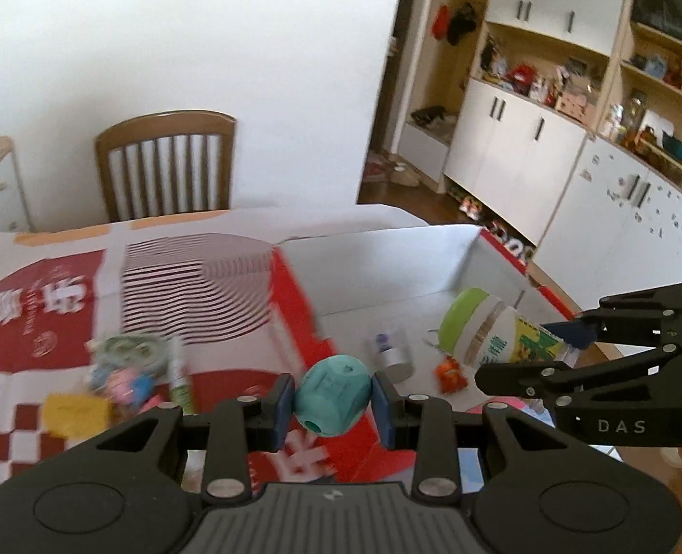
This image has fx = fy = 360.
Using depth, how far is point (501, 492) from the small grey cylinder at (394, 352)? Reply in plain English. Roughly 29.5cm.
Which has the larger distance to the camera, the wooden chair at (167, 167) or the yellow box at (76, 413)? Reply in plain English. I think the wooden chair.
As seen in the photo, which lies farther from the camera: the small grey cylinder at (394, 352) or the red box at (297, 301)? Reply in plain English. I think the small grey cylinder.
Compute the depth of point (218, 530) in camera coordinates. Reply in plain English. Depth: 4.4cm.
